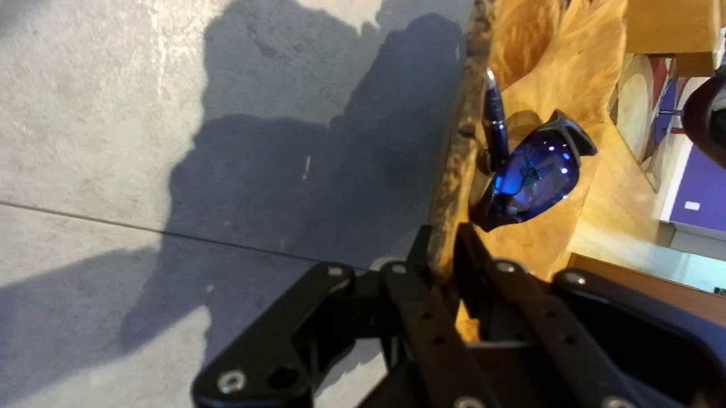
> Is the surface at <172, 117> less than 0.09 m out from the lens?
no
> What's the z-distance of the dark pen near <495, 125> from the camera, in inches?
about 7.9 in
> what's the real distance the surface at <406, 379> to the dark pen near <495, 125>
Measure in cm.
about 14.8 cm
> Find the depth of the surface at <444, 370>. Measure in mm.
about 78 mm
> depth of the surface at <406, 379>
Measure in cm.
about 8.6 cm
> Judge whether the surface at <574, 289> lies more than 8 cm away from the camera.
yes
